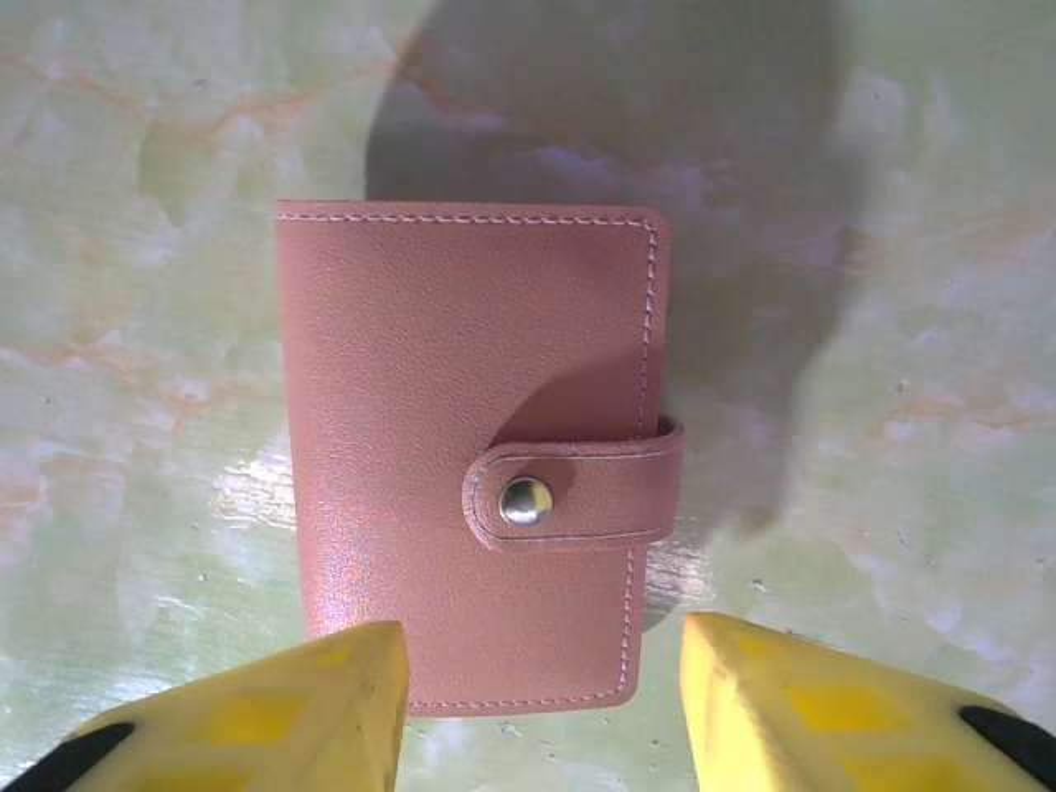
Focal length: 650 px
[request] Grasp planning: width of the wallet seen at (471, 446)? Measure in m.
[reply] 0.075 metres
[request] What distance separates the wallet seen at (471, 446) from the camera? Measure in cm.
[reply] 12.0 centimetres
